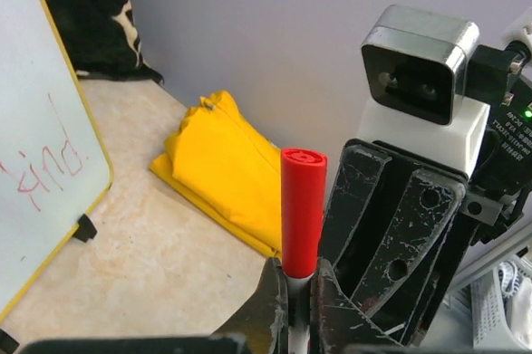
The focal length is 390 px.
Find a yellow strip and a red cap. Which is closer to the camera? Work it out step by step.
Yellow strip: at (8, 308), depth ~ 36.4 cm
Red cap: at (304, 163), depth ~ 10.0 cm
Depths: 10.0 < 36.4
Answer: red cap
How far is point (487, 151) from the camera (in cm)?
22.3
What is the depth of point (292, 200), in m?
0.105
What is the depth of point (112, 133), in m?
0.616
